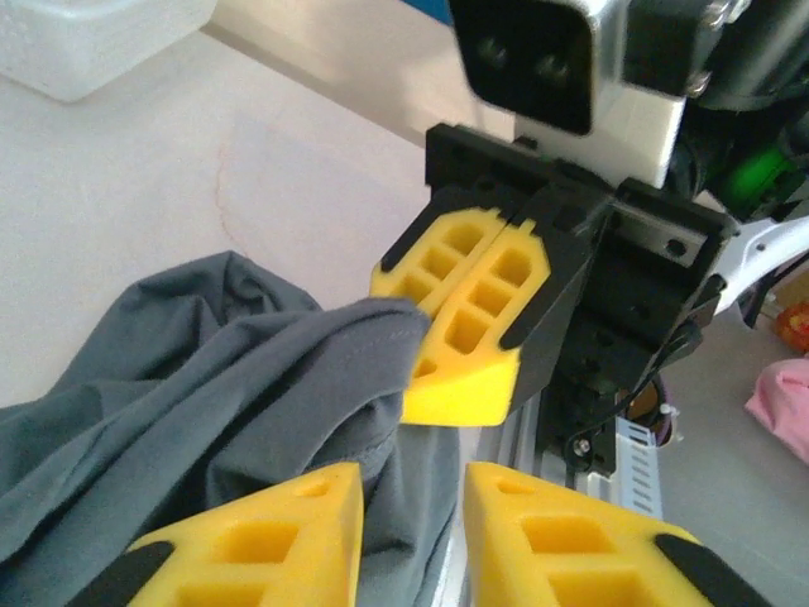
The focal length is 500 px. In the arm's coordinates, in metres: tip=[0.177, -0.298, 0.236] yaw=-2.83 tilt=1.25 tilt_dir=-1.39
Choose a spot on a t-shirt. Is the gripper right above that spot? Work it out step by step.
T-shirt: at (191, 381)
Going straight down, the gripper lands: below the image
Error right in the image ~ -0.048 m
Error up in the image ~ 0.037 m
Image right, in the arm's axes = (cos(yaw), sin(yaw)) = (cos(-2.83), sin(-2.83)) = (-0.952, -0.307)
Image up, in the arm's axes = (-sin(yaw), cos(yaw)) = (0.307, -0.952)
Move = error right * image right + error up * image up = -0.048 * (-0.952, -0.307) + 0.037 * (0.307, -0.952) = (0.057, -0.020) m
New position = tip + move = (0.177, -0.298) + (0.057, -0.020) = (0.234, -0.318) m
Distance to move = sqrt(0.057**2 + (-0.020)**2) = 0.060 m
Lined up (within 0.02 m)? 0.060 >= 0.02, so no
